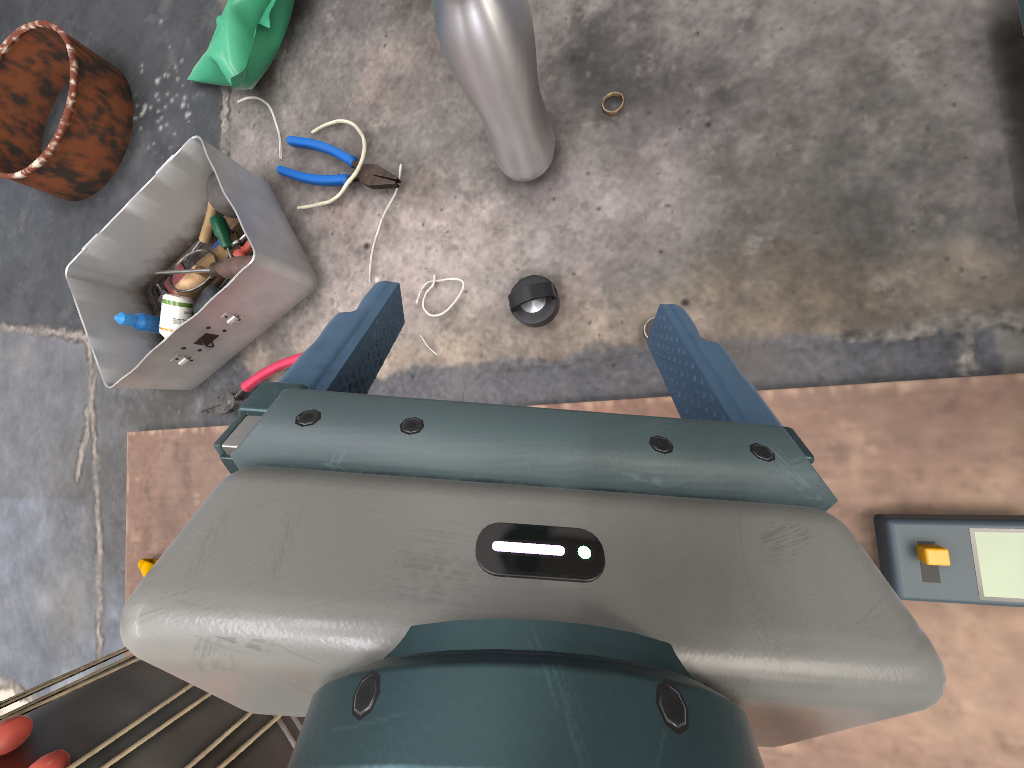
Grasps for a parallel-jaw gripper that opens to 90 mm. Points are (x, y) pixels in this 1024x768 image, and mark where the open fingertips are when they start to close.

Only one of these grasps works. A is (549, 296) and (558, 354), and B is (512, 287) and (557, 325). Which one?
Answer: B

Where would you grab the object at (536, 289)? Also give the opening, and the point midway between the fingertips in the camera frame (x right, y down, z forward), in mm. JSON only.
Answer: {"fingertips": [[516, 328], [555, 279]], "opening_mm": 73, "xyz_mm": [28, -95, 428]}

